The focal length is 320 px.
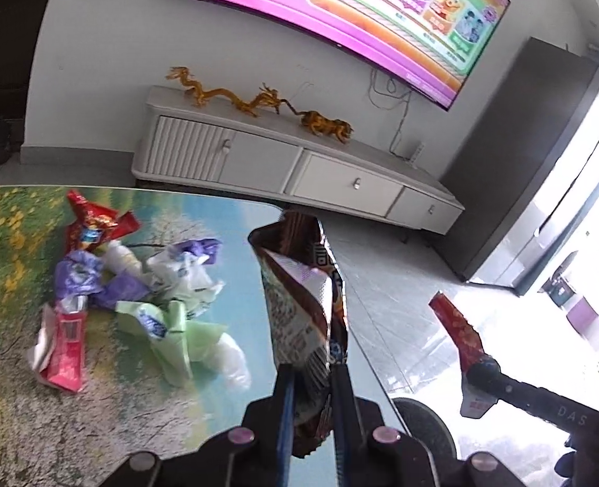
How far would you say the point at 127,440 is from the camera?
7.22 inches

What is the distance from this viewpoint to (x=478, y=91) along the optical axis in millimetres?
1694

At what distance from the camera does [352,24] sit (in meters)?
1.17

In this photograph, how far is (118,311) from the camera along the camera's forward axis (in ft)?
0.73

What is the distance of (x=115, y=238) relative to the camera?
321mm

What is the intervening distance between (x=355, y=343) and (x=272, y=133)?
1.01 meters

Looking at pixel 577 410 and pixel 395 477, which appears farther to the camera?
pixel 577 410

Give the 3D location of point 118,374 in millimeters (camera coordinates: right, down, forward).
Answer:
(-154, 104, 224)

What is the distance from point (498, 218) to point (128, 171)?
2017mm

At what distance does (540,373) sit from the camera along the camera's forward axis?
1.47 meters

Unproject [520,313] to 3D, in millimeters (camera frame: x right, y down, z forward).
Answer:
(1695, 484, 2018)

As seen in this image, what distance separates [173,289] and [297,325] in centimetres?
19.6

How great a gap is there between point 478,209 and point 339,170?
103.4cm

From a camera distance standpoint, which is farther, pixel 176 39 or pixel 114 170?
pixel 114 170

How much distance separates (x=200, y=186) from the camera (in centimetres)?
124.1

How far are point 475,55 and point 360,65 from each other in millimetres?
705

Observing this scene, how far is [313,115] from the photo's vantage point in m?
1.38

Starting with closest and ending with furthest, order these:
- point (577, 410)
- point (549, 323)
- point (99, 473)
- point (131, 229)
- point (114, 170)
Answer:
point (577, 410), point (99, 473), point (131, 229), point (114, 170), point (549, 323)

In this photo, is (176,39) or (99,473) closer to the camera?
(99,473)

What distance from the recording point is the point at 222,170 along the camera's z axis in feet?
4.03

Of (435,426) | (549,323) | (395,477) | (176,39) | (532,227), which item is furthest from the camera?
(549,323)

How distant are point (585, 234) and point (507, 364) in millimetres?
2375

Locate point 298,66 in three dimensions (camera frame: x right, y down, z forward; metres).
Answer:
(-0.014, -0.802, 1.303)
